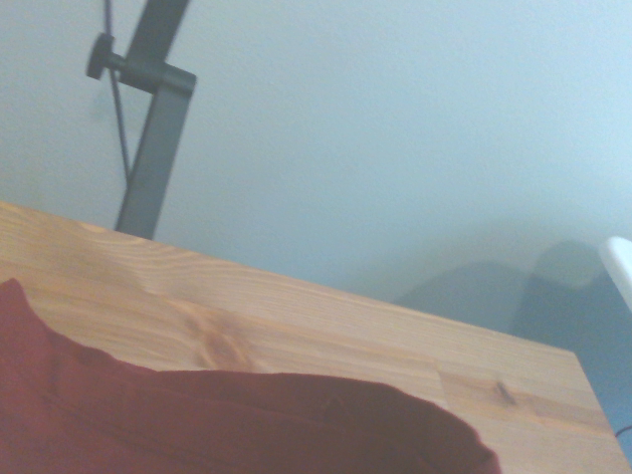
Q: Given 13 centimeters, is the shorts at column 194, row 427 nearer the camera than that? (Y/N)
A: N
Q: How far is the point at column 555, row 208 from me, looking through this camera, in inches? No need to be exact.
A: It's about 35 inches away.
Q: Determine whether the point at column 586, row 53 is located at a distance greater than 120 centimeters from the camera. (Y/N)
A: N
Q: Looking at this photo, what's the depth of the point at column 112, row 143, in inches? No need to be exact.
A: Depth: 29 inches.
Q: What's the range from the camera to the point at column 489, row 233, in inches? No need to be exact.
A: Roughly 36 inches.
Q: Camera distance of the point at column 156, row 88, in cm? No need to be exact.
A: Looks like 40 centimeters.
